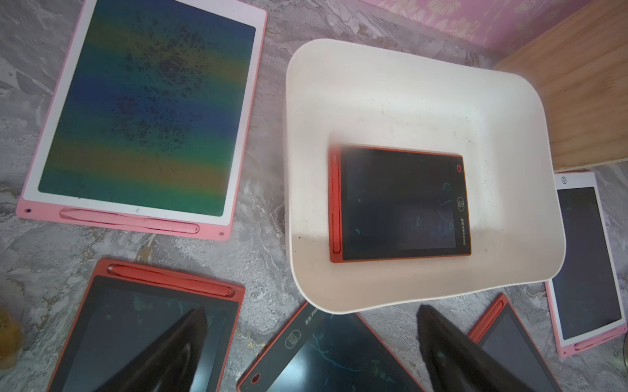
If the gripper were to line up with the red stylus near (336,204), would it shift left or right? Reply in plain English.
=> For the red stylus near (336,204), it's right.
